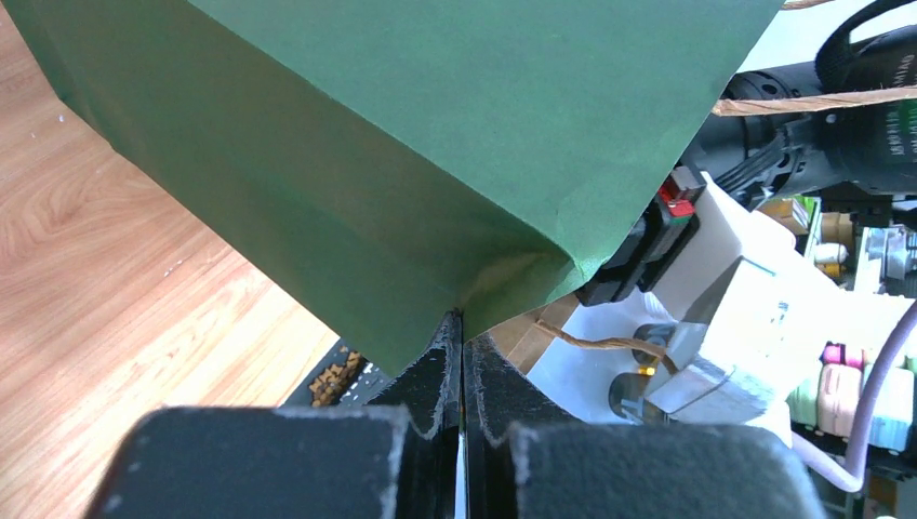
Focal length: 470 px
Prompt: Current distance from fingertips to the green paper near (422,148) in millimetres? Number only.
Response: 61

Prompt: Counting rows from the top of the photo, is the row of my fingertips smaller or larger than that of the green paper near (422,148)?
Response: larger

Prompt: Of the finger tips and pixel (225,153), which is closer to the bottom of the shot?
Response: the finger tips

